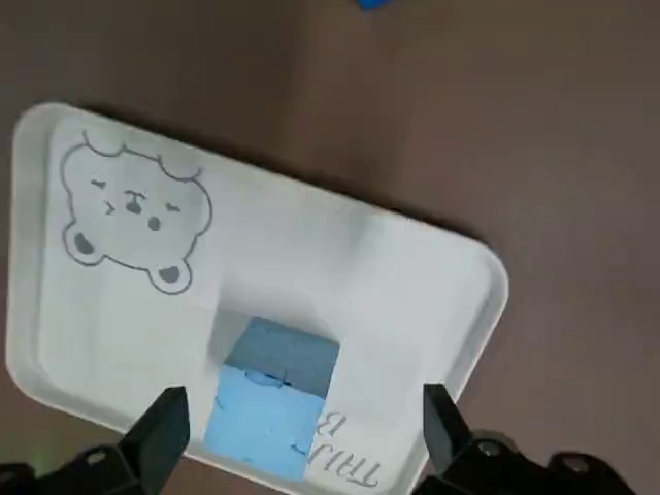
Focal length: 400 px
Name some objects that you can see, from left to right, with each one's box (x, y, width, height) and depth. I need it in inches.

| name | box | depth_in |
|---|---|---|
| white rectangular tray | [6, 103, 502, 392] | 10.6 |
| blue object | [204, 318, 135, 164] | 8.6 |

